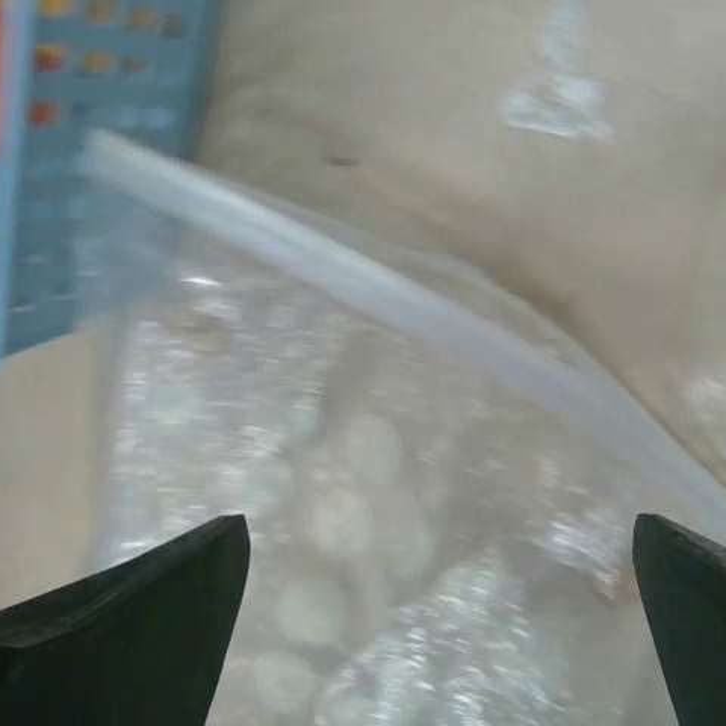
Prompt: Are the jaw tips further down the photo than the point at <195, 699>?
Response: Nope.

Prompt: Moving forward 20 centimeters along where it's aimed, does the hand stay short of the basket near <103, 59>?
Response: Nope.

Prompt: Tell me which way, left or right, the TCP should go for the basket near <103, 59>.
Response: Left.

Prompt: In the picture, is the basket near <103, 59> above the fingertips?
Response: Yep.

